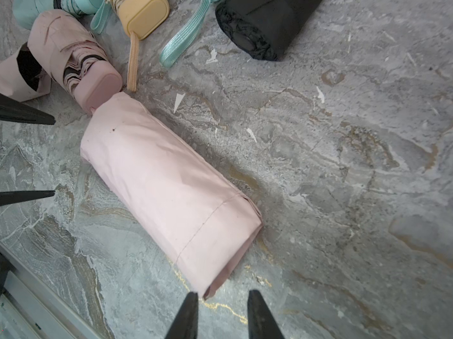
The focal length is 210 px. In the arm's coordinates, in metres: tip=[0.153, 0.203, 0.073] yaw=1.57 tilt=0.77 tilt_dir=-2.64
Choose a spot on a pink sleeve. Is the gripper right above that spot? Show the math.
Pink sleeve: pixel (169, 195)
Going straight down, the gripper lands at: (264, 275)
Offset right in the picture ~ -0.052 m
Offset up in the picture ~ 0.050 m
Picture right, in the arm's axes = (cos(yaw), sin(yaw)) = (cos(1.57), sin(1.57)) = (0.001, 1.000)
Picture up, in the arm's axes = (-sin(yaw), cos(yaw)) = (-1.000, 0.001)
Move = offset right * picture right + offset up * picture up = -0.052 * (0.001, 1.000) + 0.050 * (-1.000, 0.001) = (-0.050, -0.052) m
New position = tip + move = (0.153, 0.203) + (-0.050, -0.052) = (0.103, 0.151) m
Distance to move = sqrt((-0.050)**2 + (-0.052)**2) = 0.072 m
Lined up (within 0.02 m)? 0.072 >= 0.02, so no
